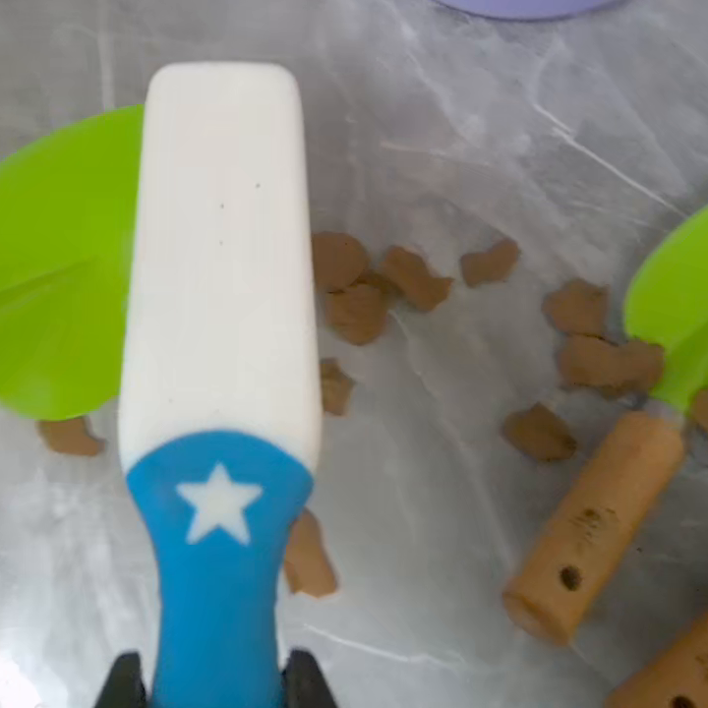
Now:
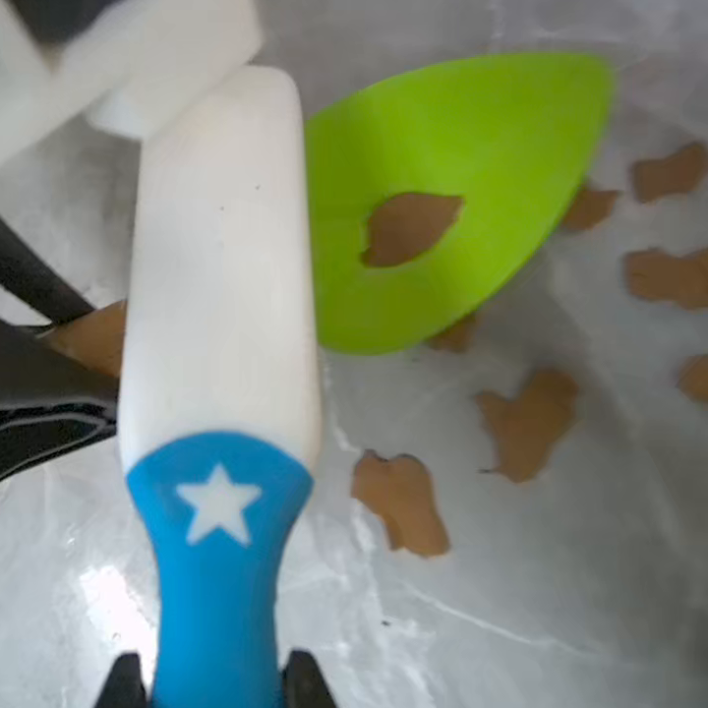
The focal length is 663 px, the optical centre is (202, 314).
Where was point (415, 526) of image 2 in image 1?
[310, 571]
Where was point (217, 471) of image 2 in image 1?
moved
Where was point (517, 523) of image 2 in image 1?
[391, 560]
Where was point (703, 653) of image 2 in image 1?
[534, 651]
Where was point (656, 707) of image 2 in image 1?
[503, 701]
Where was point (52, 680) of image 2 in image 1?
out of view
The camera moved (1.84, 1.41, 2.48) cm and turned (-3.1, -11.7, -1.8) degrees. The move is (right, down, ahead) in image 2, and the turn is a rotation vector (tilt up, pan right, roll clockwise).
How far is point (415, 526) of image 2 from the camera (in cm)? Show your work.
Same point in image 1: (310, 571)
Lens distortion: small, but non-square pixels can throw off triangulation
Estimated depth: about 21.3 cm
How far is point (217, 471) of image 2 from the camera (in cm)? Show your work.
Same point in image 1: it moved, so can't triangulate
Estimated depth: about 9.9 cm
